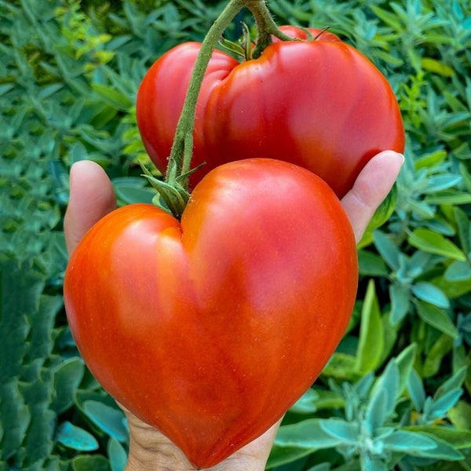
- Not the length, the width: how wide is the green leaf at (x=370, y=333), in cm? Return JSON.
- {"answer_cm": 1.4}
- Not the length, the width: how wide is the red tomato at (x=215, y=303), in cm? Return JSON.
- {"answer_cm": 12.0}
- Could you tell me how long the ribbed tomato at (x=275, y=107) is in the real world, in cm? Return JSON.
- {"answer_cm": 12.2}
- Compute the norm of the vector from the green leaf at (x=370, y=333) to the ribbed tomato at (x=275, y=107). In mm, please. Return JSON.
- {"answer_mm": 193}
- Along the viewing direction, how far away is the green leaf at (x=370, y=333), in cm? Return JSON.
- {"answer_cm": 56.6}
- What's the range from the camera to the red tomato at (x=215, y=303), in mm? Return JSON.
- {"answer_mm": 366}
